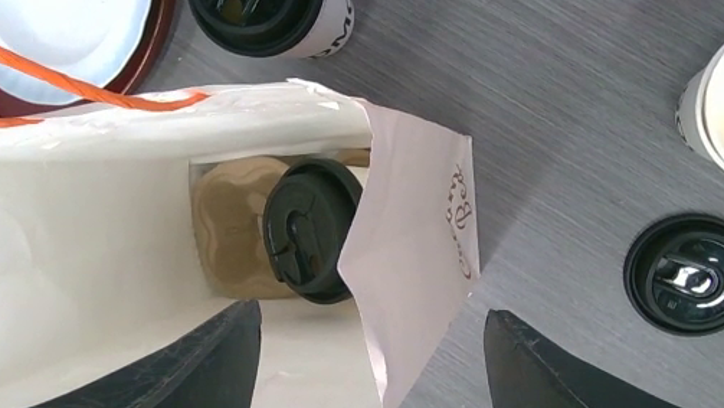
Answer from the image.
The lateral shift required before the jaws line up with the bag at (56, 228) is 172 millimeters left.
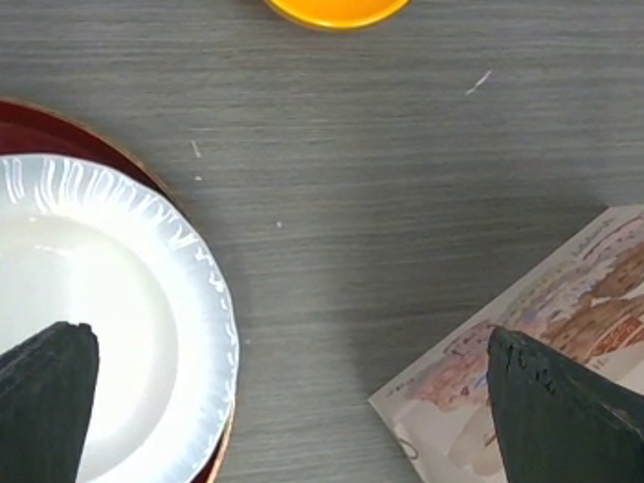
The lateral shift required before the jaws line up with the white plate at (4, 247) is 158 millimeters left.
